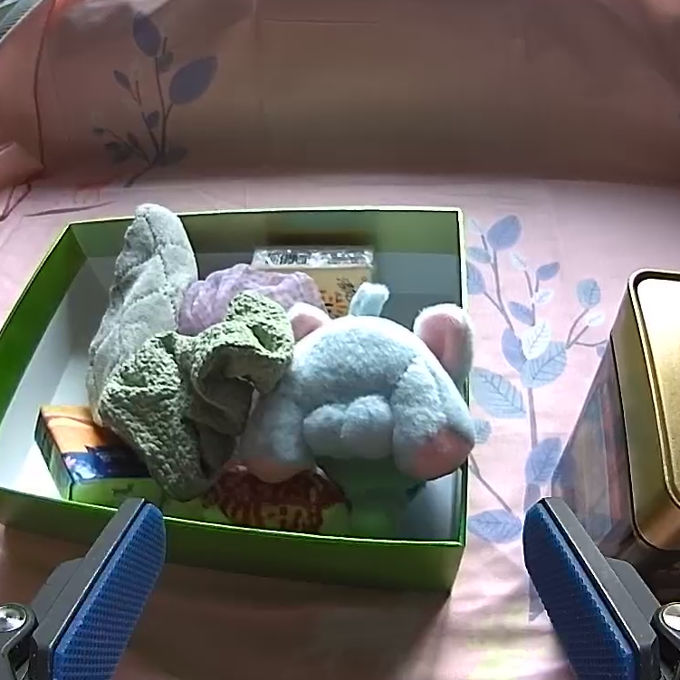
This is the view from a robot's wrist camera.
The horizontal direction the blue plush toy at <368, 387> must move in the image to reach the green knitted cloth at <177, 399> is left.
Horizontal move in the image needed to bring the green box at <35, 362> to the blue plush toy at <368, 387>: right.
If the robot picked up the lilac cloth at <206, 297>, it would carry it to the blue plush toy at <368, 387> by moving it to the right in the frame.
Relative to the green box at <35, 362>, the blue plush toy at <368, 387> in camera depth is closer.
